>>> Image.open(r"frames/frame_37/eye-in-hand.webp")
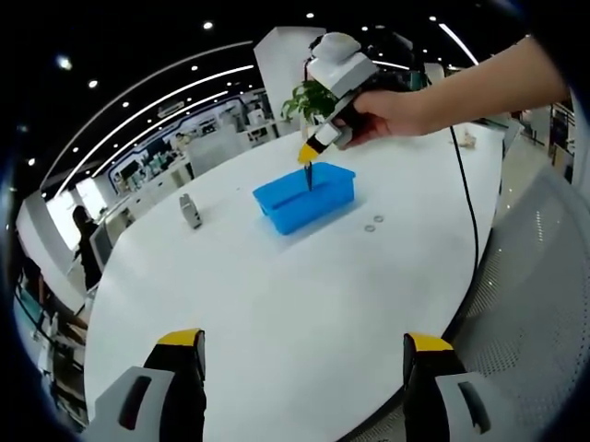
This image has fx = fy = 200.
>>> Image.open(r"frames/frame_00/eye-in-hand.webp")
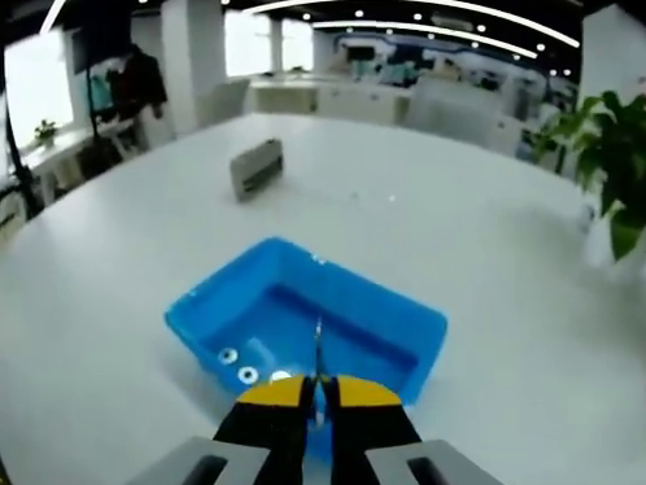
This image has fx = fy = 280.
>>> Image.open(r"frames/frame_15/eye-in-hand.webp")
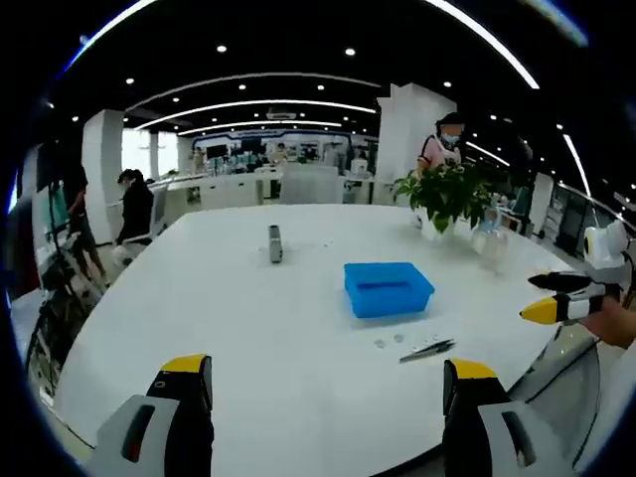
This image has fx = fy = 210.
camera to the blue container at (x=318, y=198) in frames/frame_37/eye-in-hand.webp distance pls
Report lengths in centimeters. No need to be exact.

~32 cm

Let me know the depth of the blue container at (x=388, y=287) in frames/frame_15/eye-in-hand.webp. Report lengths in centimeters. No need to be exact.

~46 cm

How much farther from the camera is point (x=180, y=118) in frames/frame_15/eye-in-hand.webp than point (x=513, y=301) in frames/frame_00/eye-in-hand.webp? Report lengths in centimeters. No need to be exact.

305 cm

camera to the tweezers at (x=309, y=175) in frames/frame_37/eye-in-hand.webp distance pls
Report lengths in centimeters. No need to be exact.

~31 cm

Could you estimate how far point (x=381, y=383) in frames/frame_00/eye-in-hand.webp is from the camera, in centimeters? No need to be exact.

~19 cm

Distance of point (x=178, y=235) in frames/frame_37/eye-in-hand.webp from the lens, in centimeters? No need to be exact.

~45 cm

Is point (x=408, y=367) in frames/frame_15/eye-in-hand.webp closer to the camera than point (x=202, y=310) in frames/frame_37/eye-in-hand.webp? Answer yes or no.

no

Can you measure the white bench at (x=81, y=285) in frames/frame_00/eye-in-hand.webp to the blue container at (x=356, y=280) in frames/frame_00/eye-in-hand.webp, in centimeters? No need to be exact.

~33 cm

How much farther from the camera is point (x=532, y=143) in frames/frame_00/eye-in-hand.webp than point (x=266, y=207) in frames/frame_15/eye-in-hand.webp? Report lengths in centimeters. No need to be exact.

150 cm

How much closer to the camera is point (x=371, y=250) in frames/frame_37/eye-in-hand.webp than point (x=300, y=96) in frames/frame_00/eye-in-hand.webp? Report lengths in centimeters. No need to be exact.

265 cm

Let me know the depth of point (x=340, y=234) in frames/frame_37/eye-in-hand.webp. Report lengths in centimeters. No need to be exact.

~29 cm

